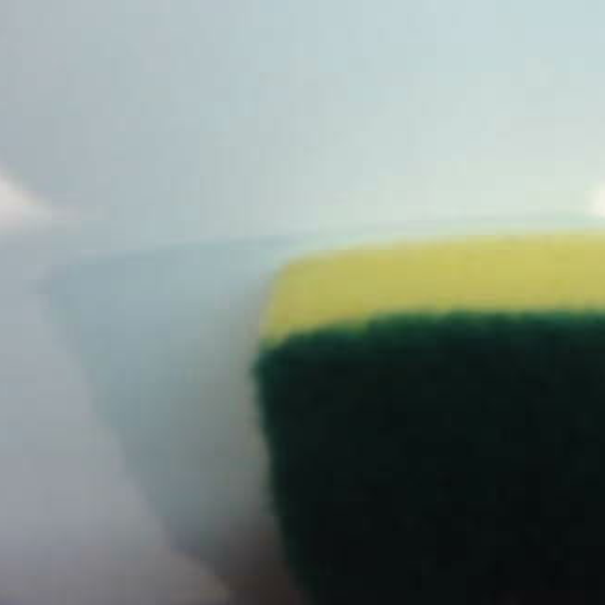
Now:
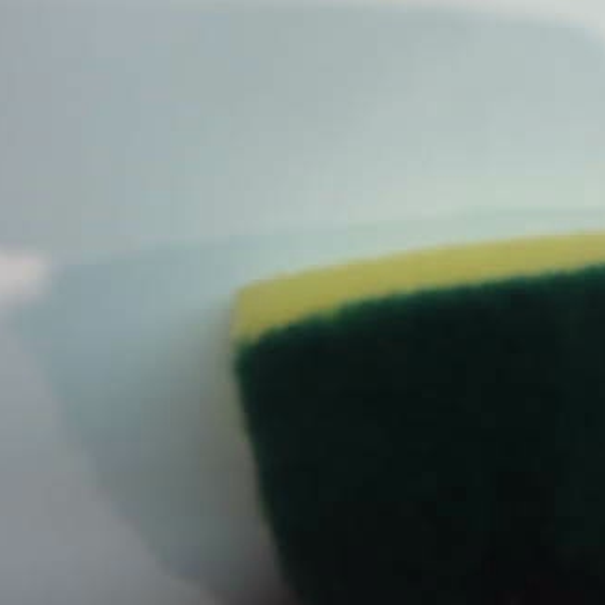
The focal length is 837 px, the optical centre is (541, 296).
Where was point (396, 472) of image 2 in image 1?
moved
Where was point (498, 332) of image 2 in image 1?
moved
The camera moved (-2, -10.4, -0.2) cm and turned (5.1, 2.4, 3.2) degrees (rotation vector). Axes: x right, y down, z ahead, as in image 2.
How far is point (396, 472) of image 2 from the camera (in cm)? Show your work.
Match in image 1: it moved, so can't triangulate
Depth: about 7.5 cm
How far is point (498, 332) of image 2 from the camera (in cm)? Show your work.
Match in image 1: it moved, so can't triangulate
Depth: about 7.6 cm
